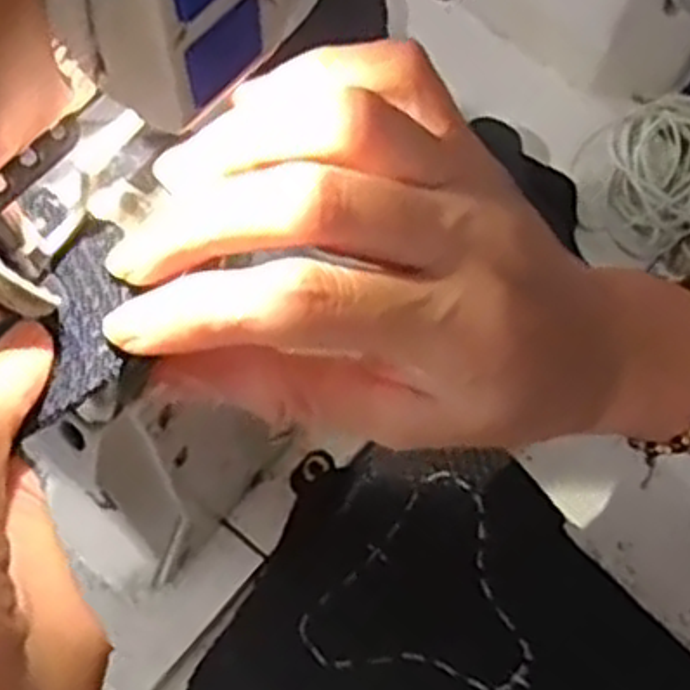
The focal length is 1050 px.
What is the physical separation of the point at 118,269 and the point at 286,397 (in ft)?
0.150

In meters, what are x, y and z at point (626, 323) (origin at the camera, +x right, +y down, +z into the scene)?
(0.075, -0.006, 0.276)

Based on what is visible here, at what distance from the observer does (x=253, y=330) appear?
211 mm

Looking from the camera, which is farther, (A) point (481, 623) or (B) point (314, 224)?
(A) point (481, 623)

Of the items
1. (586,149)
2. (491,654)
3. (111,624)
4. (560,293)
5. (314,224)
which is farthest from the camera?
(586,149)

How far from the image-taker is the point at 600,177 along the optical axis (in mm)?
441

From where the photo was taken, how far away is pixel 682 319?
290 mm

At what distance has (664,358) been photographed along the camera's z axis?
0.282m

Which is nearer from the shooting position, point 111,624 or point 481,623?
point 481,623

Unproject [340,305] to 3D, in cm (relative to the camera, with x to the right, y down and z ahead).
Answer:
(-0.1, -0.8, 20.8)

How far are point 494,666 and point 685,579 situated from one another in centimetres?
10.8

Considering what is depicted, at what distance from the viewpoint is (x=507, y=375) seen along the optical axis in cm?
23.3

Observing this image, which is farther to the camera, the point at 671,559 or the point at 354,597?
the point at 671,559

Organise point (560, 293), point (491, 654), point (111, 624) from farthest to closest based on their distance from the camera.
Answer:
point (111, 624), point (491, 654), point (560, 293)

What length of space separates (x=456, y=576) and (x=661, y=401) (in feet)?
0.274

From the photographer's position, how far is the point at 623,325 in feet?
0.901

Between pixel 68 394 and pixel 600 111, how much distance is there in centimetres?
31.3

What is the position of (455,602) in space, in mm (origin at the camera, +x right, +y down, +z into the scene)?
(34, 79, 317)

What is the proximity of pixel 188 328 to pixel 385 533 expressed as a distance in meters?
0.137

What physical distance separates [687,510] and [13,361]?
272 mm

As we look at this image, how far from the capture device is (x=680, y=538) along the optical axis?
38.8 cm

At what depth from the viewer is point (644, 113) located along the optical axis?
446 millimetres

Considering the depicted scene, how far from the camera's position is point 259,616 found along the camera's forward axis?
373 millimetres
